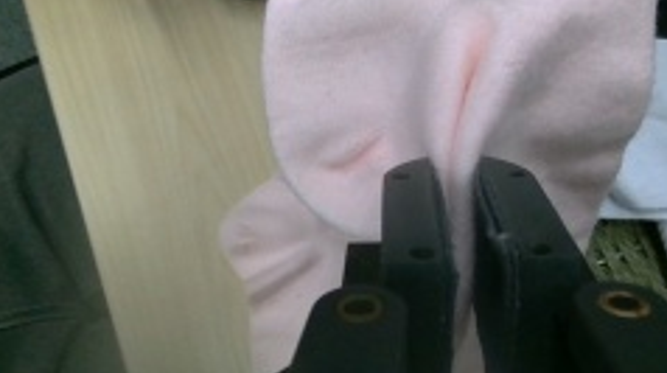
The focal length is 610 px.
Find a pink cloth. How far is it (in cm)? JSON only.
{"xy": [461, 23], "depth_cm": 11.4}
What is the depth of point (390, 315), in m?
0.069
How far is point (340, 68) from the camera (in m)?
0.135
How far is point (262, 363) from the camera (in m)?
0.309
